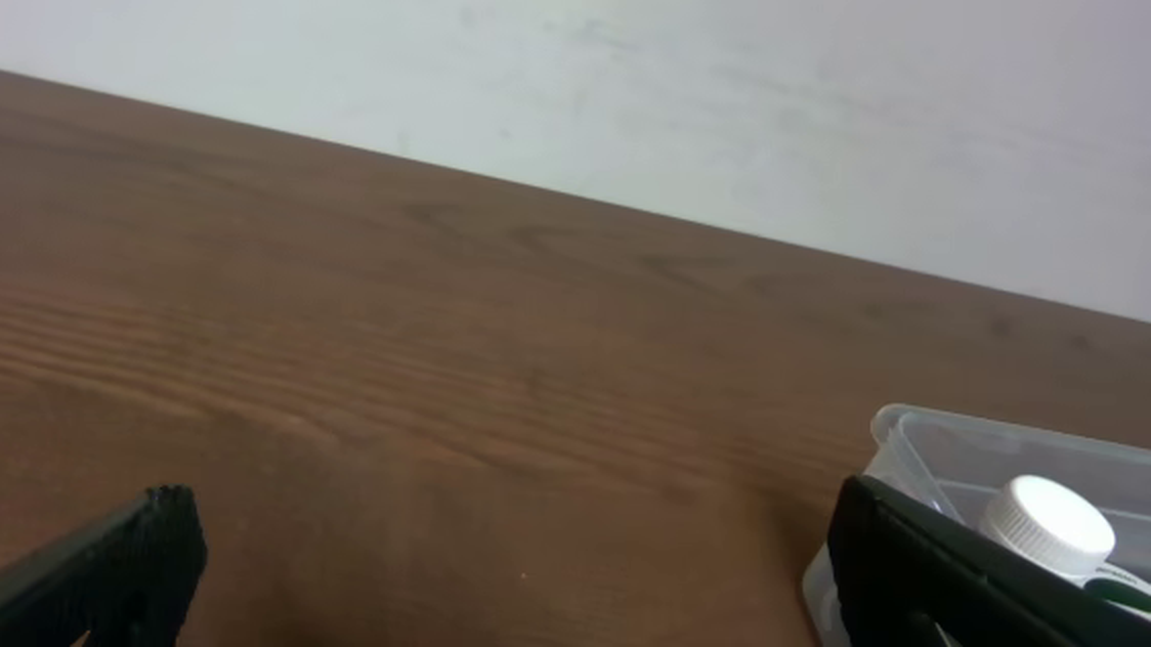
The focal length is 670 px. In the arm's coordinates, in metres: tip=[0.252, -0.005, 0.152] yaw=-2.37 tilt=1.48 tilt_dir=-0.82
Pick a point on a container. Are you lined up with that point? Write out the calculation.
Container: pixel (953, 455)
Going straight down, the gripper lands: below the picture
Error right in the picture: about 0.219 m
Error up in the picture: about 0.136 m
Picture right, in the arm's axes = (cos(yaw), sin(yaw)) = (cos(-2.37), sin(-2.37)) = (-0.717, -0.697)
Picture up, in the arm's axes = (-sin(yaw), cos(yaw)) = (0.697, -0.717)
Move = error right * picture right + error up * picture up = 0.219 * (-0.717, -0.697) + 0.136 * (0.697, -0.717) = (-0.062, -0.250) m
Target = tip + move = (0.252, -0.005) + (-0.062, -0.250) = (0.190, -0.255) m
Length of the move = sqrt((-0.062)^2 + (-0.250)^2) = 0.258 m
Lined up (within 0.02 m)? 0.258 >= 0.02, so no
